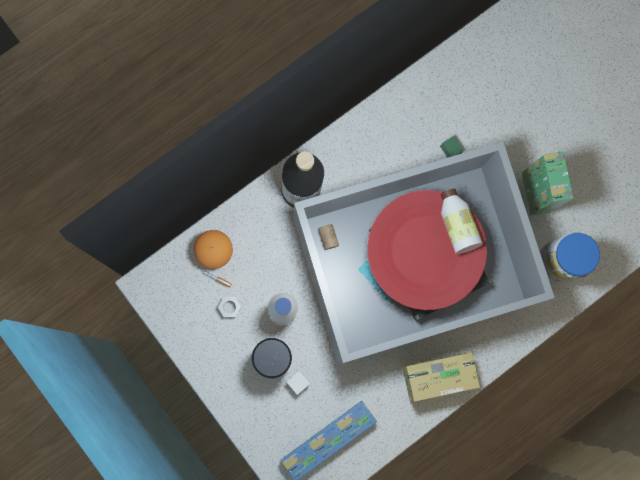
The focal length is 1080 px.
Along the camera's viewing axis, the can seen at (271, 358) is 1.97 m out.
Along the camera's viewing axis, the bottle seen at (301, 177) is 1.89 m out.
Along the camera's viewing axis, the box seen at (547, 183) is 1.98 m out.
